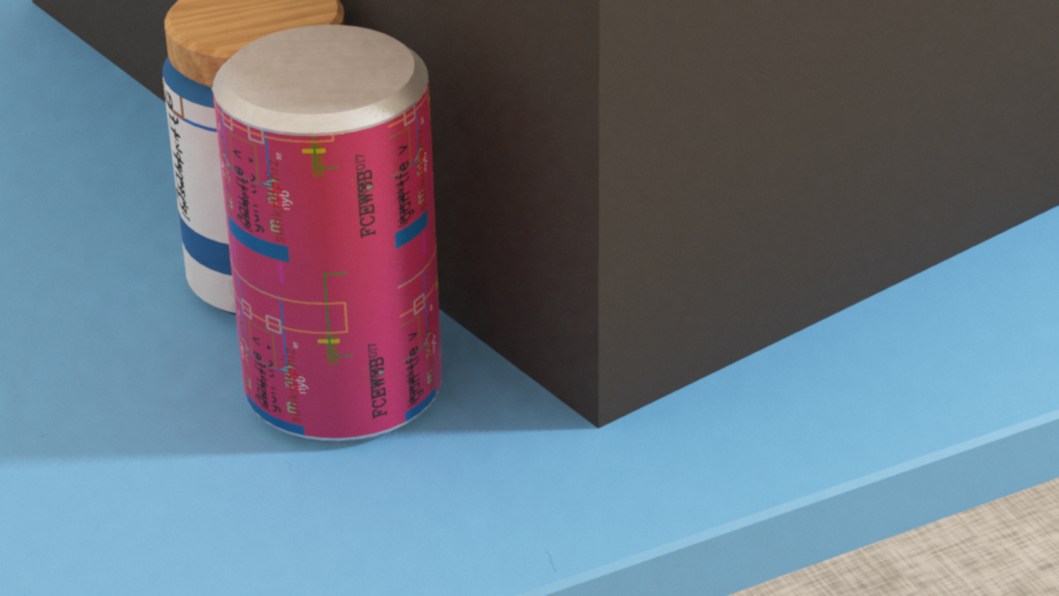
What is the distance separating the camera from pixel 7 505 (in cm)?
71.7

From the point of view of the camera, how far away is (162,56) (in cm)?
91.9

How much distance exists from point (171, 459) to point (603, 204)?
0.164 m

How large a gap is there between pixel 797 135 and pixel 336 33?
15.3cm

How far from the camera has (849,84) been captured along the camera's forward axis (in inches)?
29.39

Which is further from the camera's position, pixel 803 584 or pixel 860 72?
pixel 803 584

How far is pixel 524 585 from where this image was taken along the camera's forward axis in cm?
68.1

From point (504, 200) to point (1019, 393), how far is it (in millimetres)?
183

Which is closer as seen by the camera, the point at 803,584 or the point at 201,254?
the point at 201,254

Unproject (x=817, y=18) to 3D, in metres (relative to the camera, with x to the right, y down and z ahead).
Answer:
(0.091, -0.089, 0.722)

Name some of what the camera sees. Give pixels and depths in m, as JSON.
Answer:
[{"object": "can", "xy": [331, 229], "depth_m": 0.691}]

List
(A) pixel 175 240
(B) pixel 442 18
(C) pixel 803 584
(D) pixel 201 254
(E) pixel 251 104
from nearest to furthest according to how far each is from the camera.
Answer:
1. (E) pixel 251 104
2. (B) pixel 442 18
3. (D) pixel 201 254
4. (A) pixel 175 240
5. (C) pixel 803 584

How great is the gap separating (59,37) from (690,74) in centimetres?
38.3

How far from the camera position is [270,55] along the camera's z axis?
27.73 inches

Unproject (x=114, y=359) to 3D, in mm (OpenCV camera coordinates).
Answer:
(-142, 21, 782)

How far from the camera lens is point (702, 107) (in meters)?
0.707

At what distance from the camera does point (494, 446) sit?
0.738 meters

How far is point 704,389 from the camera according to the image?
0.762 meters
